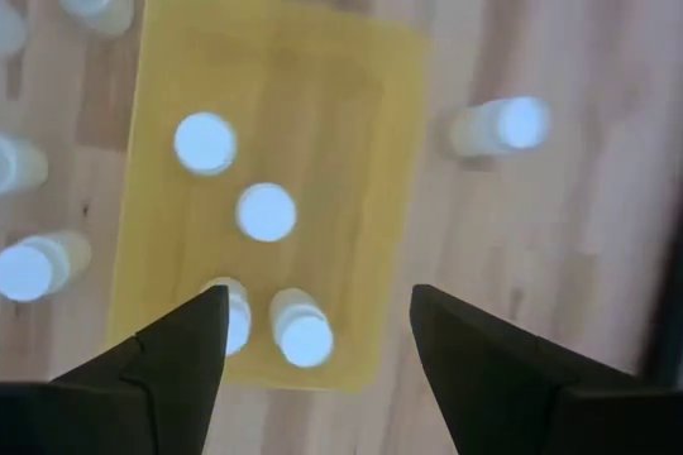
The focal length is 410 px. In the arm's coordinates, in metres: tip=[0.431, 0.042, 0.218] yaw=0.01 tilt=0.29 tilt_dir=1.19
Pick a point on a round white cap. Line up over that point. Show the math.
Round white cap: pixel (264, 210)
Where the gripper would land: (272, 238)
Error right in the picture ≈ -0.005 m
Error up in the picture ≈ 0.017 m
Picture right, in the arm's axes = (cos(yaw), sin(yaw)) = (cos(0.01), sin(0.01)) = (1.000, 0.010)
Picture up, in the arm's axes = (-sin(yaw), cos(yaw)) = (-0.010, 1.000)
Move = error right * picture right + error up * picture up = -0.005 * (1.000, 0.010) + 0.017 * (-0.010, 1.000) = (-0.005, 0.017) m
Goal = tip + move = (0.431, 0.042) + (-0.005, 0.017) = (0.426, 0.059) m
Distance to move = sqrt((-0.005)^2 + 0.017^2) = 0.018 m
Already lined up (within 0.02 m)? 0.018 < 0.02, so yes
